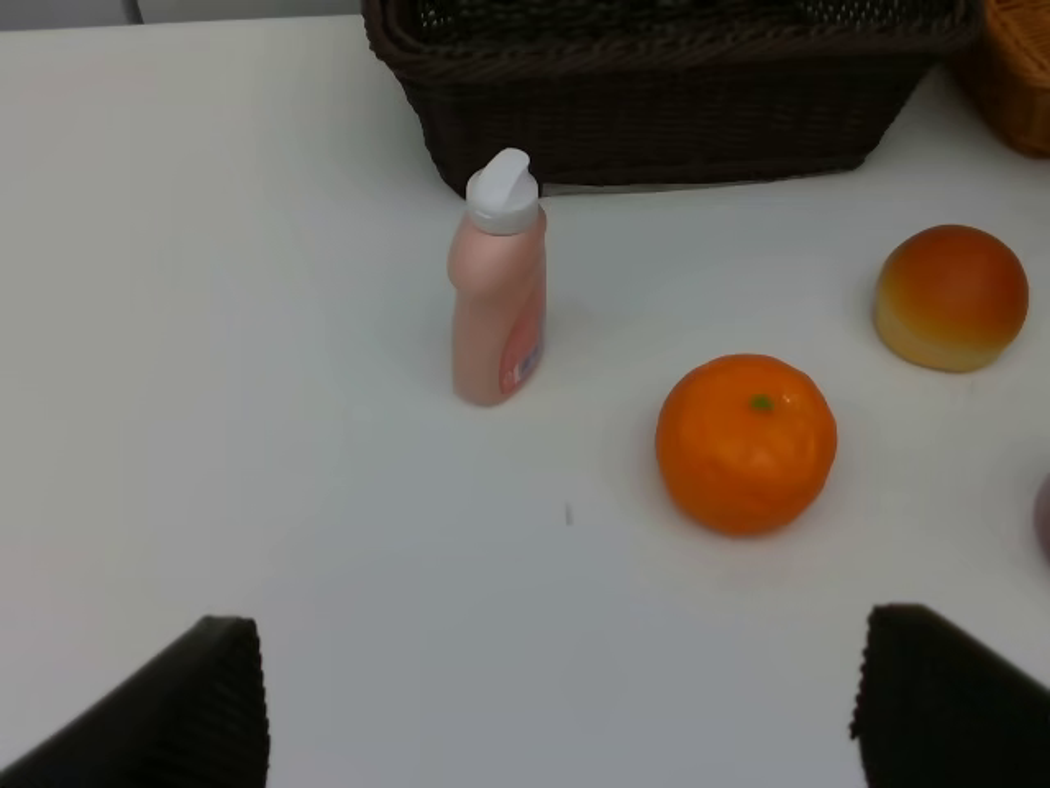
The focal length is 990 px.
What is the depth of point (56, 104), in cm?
56.4
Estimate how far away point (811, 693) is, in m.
0.375
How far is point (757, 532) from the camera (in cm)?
39.8
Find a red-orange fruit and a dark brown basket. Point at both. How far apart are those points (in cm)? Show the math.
Red-orange fruit: pixel (952, 296), depth ≈ 44.6 cm
Dark brown basket: pixel (657, 99), depth ≈ 48.0 cm
Offset across the image ≈ 16.0 cm
Depth offset = 48.0 - 44.6 = 3.4 cm
Distance = √(offset across the image² + depth offset²) = √(16.0² + 3.4²) = 16.4 cm
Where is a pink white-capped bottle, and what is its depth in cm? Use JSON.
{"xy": [499, 288], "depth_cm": 39.6}
